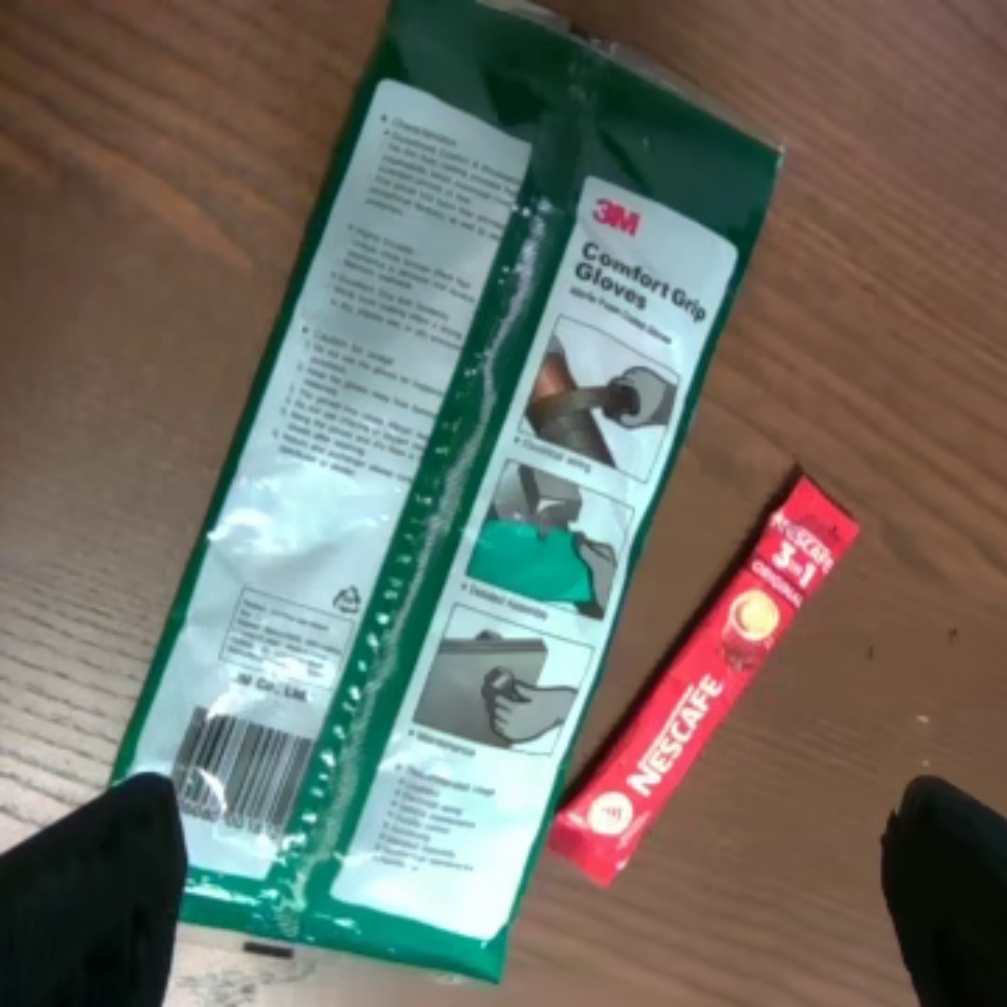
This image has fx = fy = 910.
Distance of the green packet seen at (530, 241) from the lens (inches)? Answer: 11.1 inches
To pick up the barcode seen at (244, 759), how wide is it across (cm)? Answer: 3.7 centimeters
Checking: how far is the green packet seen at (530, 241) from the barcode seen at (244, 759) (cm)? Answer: 17.8 centimeters
